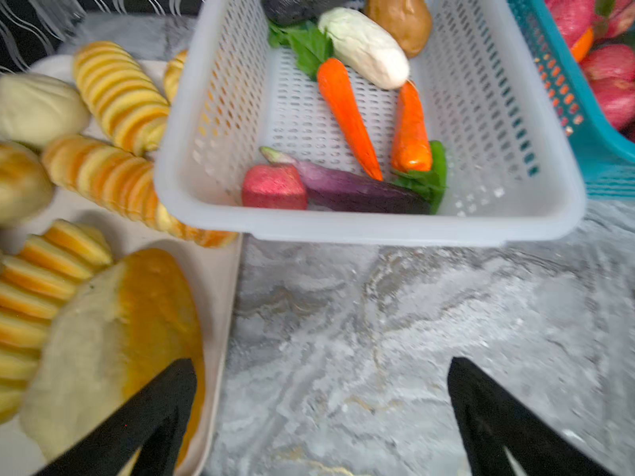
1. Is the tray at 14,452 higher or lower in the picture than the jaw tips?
lower
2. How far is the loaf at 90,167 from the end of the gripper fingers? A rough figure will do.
27cm
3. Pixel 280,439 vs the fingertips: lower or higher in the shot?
lower
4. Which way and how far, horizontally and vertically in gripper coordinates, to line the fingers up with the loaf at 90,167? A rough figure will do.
left: 20cm and up: 2cm
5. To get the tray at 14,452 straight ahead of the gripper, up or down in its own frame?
down
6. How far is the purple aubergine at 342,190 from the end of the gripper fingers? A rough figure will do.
16cm
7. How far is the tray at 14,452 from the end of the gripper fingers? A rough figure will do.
24cm
